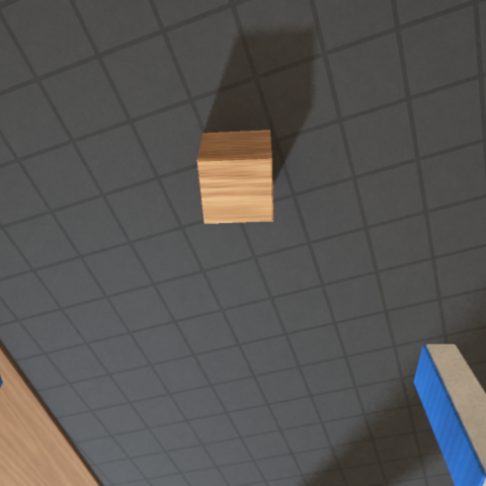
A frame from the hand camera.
[request] How far in front of the tool tip does the cube at x=236, y=176 sit along the gripper's pointing direction, ignoring sideways offset? Round it. Reply in plain English.
[reply] 0.10 meters along the approach axis.
[request] Along the gripper frame's vertical axis, how far is the cube at x=236, y=176 from where the gripper points? Round it. Reply in plain English.
[reply] Around 0.01 meters up, I think.
